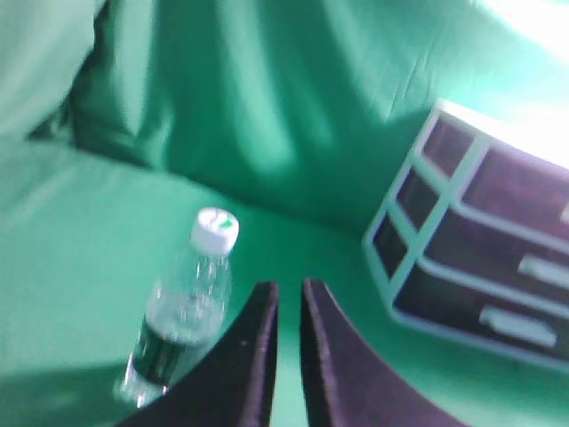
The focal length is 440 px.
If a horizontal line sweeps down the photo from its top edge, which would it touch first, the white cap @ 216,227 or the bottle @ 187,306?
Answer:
the white cap
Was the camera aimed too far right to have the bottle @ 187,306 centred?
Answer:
yes
